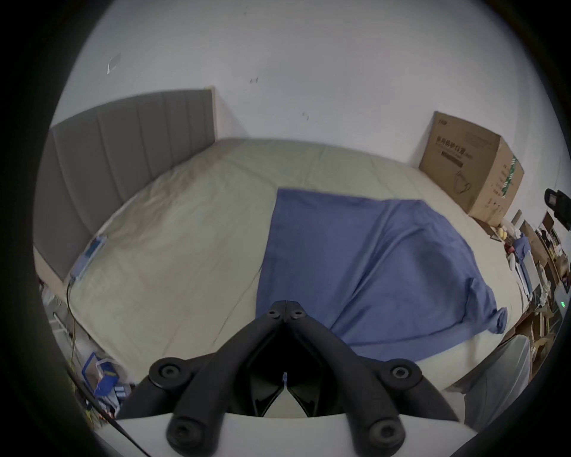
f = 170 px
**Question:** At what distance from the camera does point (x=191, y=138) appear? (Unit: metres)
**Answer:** 0.670

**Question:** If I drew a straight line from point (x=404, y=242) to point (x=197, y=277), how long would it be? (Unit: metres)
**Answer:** 0.423

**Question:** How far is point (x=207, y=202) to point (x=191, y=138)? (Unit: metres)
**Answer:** 0.543

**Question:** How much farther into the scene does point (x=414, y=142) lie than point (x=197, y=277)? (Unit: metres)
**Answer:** 0.632

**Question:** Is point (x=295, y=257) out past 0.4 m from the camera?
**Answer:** No.

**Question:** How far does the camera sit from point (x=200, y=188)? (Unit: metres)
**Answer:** 0.441

